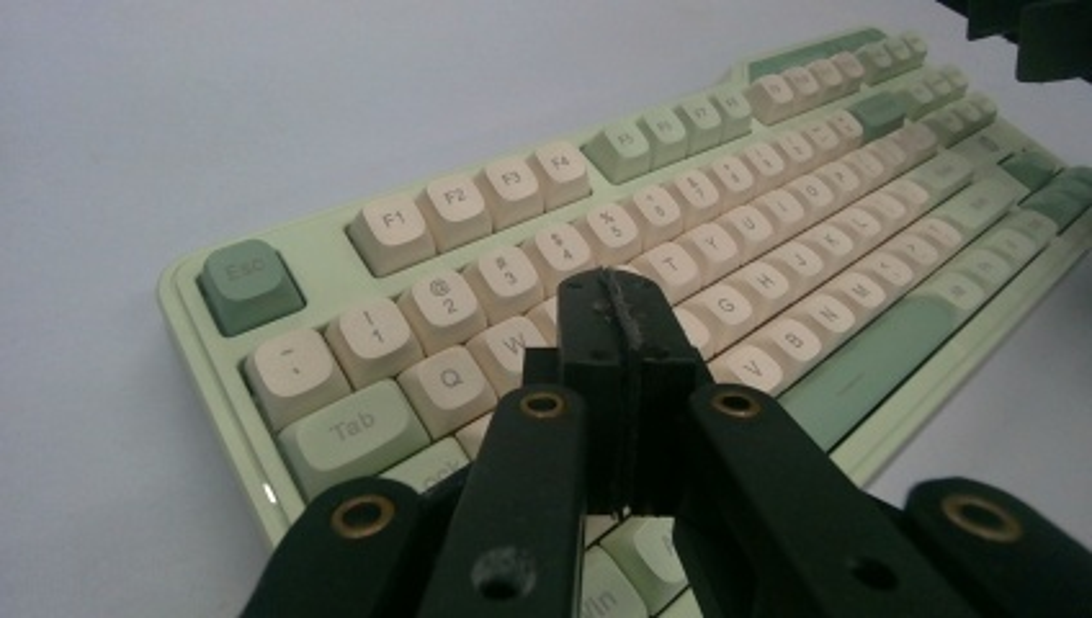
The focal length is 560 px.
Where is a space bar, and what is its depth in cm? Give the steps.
Location: (843, 390)
Opposite edges: (852, 340), (895, 387)
Apparent size = √((895 − 852)² + (387 − 340)²) = 64 px
Real size ≈ 1.7 cm
Depth = focal length × real size ÷ apparent size = 560 × 1.7 ÷ 64 = 14.9 cm
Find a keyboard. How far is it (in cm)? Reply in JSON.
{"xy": [851, 222], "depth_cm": 19.6}
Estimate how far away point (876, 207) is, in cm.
20.4
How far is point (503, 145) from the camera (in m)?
0.235
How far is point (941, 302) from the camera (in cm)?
18.2
